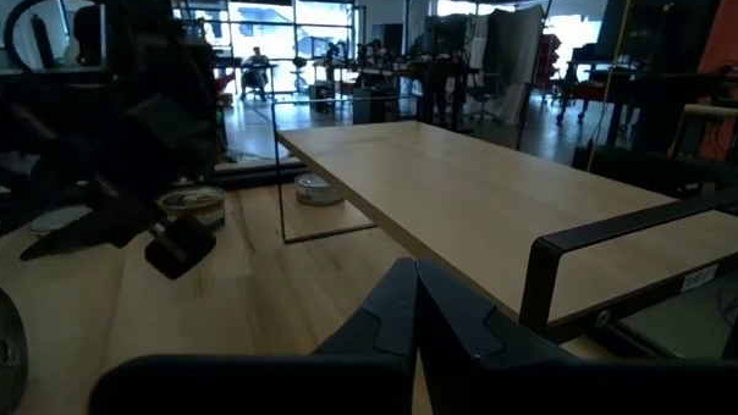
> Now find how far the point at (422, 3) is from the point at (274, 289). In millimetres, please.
about 4026 mm
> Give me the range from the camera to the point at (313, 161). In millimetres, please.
about 355 mm
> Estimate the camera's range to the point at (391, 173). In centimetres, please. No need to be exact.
about 32 cm
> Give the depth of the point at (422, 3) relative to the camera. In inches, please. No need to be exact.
about 150 in
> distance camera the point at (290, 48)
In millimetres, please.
about 3650 mm
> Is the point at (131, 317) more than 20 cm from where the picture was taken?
yep
